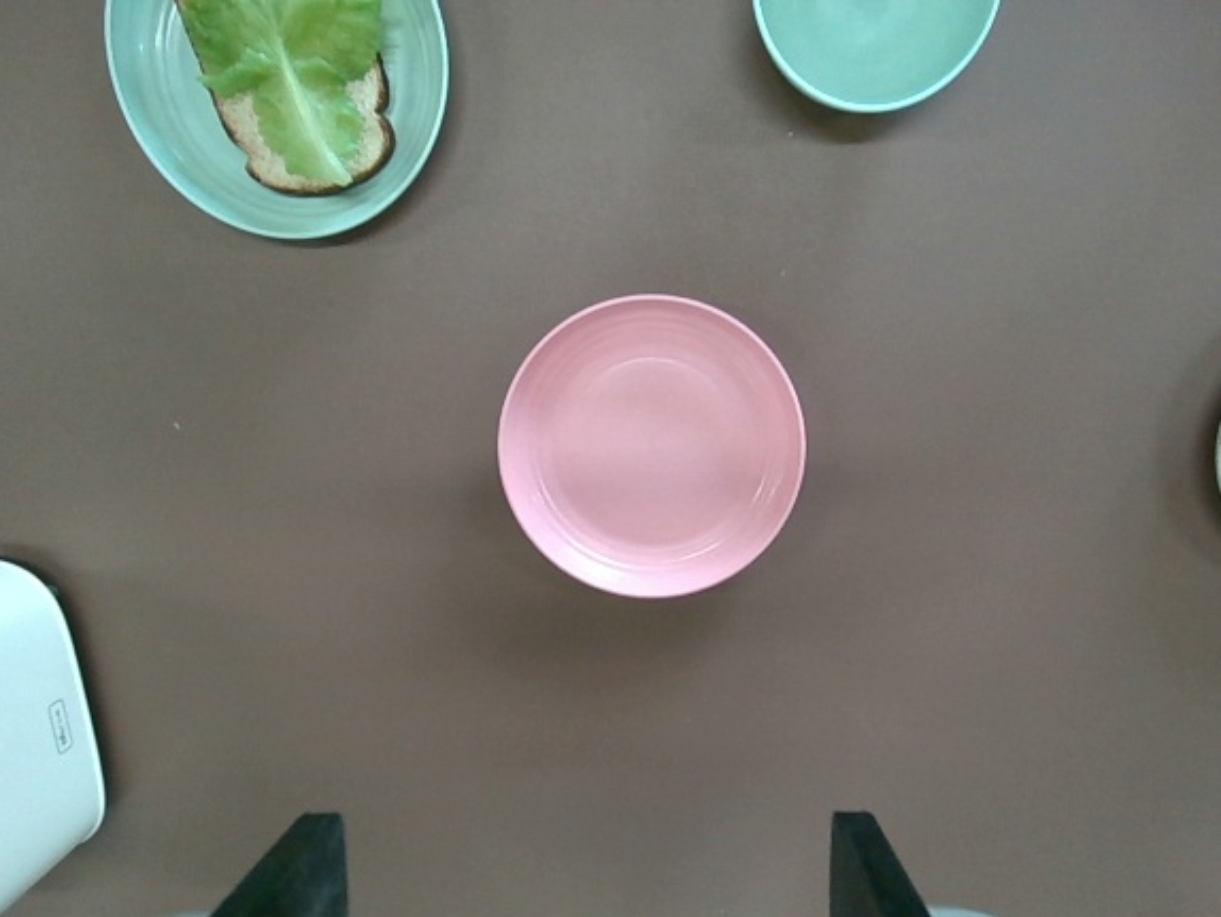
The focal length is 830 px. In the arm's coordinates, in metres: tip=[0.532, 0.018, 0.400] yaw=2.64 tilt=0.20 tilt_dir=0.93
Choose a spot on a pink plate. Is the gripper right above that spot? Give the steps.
Pink plate: pixel (651, 435)
Spot straight below the gripper: (643, 441)
Offset right in the image ≈ 0.006 m
Offset up in the image ≈ 0.004 m
Image right, in the arm's axes = (cos(yaw), sin(yaw)) = (cos(2.64), sin(2.64)) = (-0.877, 0.481)
Image up, in the arm's axes = (-sin(yaw), cos(yaw)) = (-0.481, -0.877)
Move = offset right × image right + offset up × image up = 0.006 × (-0.877, 0.481) + 0.004 × (-0.481, -0.877) = (-0.007, -0.001) m
Goal = tip + move = (0.532, 0.018) + (-0.007, -0.001) = (0.525, 0.017) m
Length of the move = √((-0.007)² + (-0.001)²) = 0.007 m
Lined up (within 0.02 m)? 0.007 < 0.02, so yes
